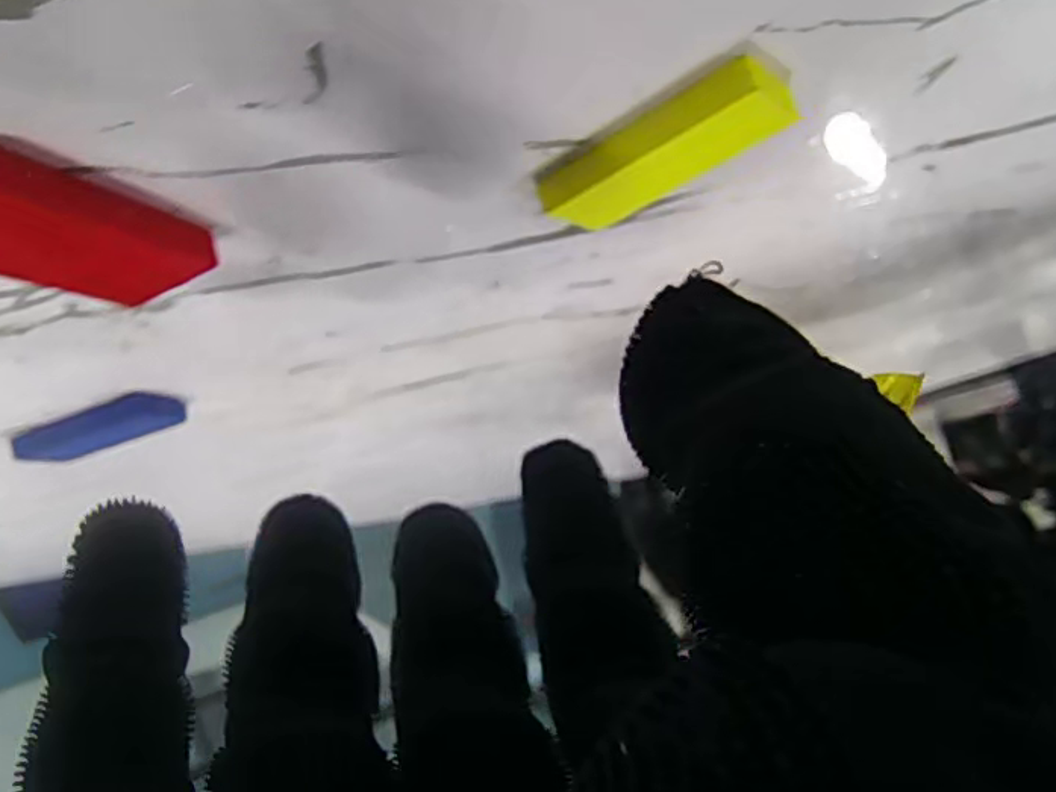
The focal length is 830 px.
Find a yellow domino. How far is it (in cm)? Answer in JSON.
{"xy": [732, 109], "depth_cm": 13.3}
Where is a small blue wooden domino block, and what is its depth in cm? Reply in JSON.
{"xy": [140, 412], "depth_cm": 21.4}
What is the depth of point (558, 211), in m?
0.156
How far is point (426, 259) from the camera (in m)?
0.177
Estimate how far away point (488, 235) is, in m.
0.173
